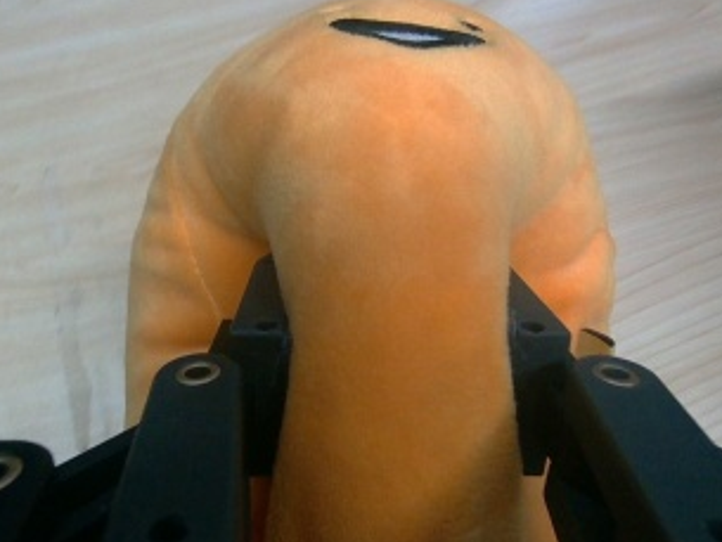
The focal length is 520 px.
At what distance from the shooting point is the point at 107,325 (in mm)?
215

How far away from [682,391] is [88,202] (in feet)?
0.92

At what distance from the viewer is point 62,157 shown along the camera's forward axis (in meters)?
0.27

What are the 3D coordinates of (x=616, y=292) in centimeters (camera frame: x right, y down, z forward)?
(11.3, 1.0, 23.5)

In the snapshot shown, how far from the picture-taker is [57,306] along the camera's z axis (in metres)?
0.22

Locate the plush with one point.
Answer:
(396,299)

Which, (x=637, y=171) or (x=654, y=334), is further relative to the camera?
(x=637, y=171)

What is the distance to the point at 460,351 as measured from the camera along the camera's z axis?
0.07 metres

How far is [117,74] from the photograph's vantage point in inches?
11.92

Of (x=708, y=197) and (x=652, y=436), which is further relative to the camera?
(x=708, y=197)

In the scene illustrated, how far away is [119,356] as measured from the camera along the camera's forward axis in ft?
0.68

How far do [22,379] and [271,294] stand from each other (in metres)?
0.17

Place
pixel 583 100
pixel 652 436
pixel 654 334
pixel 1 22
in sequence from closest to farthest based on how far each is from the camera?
pixel 652 436
pixel 654 334
pixel 583 100
pixel 1 22

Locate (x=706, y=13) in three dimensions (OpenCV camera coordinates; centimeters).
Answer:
(22.9, -17.2, 35.6)

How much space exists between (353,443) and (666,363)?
0.19 meters

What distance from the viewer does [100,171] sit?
26.1 centimetres

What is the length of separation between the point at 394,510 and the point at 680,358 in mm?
198

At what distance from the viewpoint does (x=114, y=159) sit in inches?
10.47
